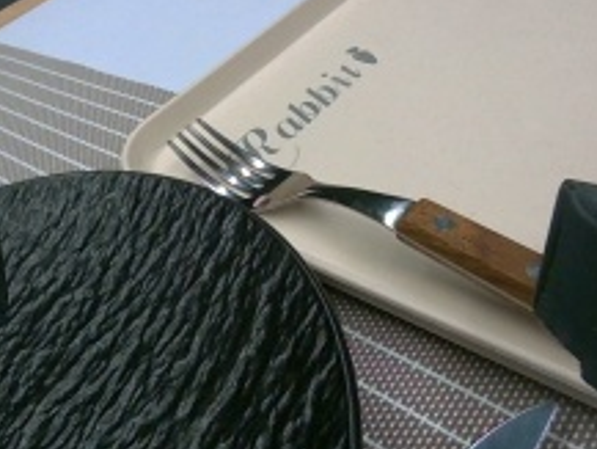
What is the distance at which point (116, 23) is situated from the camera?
0.372 m

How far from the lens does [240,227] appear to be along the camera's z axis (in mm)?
178

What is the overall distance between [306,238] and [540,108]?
102mm

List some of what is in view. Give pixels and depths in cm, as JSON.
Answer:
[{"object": "plate", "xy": [155, 364], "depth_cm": 15.5}]

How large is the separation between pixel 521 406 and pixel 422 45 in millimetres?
179

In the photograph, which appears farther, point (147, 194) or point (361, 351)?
point (147, 194)

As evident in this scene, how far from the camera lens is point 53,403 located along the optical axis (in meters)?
0.152

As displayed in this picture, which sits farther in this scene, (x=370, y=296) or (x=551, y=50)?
(x=551, y=50)

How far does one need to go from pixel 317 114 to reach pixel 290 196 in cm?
5.6

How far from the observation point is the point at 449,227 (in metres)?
0.166

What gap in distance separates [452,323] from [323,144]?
101 millimetres

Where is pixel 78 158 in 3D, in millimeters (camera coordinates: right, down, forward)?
(-101, -30, 263)

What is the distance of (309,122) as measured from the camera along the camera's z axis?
24.7 centimetres

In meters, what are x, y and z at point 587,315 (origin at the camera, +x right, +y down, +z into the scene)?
(0.040, 0.013, 0.088)

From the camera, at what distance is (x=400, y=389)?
157mm

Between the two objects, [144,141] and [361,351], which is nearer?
[361,351]

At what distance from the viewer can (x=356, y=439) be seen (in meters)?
0.126

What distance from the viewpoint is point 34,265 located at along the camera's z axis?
0.615 feet
